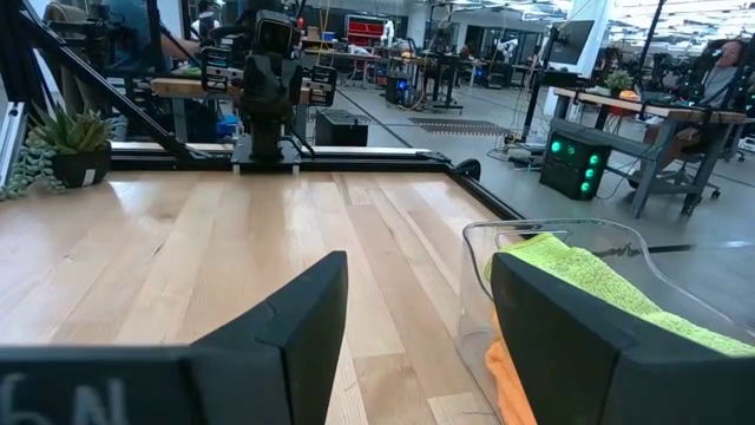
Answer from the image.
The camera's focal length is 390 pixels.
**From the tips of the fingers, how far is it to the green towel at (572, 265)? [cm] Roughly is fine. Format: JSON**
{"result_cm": 21}

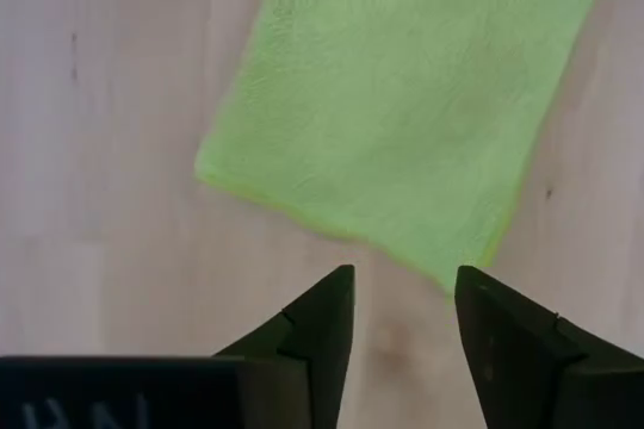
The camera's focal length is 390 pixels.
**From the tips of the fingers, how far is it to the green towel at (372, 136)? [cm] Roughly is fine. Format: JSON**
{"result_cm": 11}

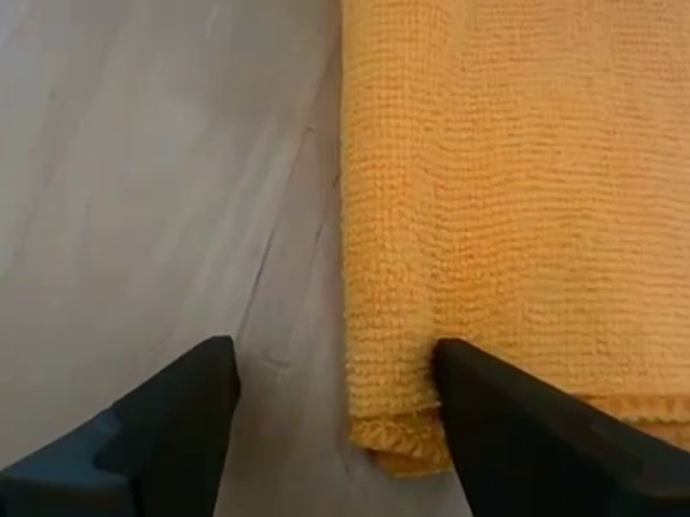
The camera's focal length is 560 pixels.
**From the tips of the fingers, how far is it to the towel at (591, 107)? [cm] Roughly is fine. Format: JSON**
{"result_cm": 8}

